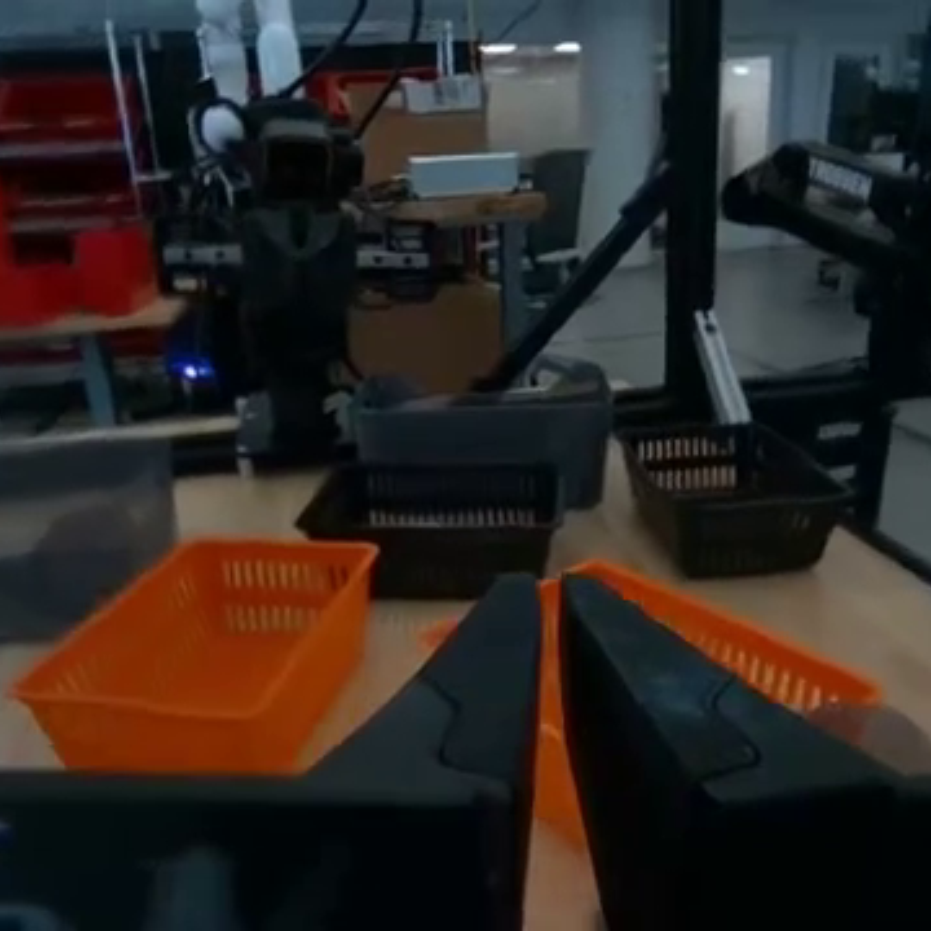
Which side of the black basket at (474, 541) is the orange basket at (187, 686) on in the image, left or right?

left

On the screen, to get to the orange basket at (187, 686), which vertical direction does the black basket at (474, 541) need to take?

down

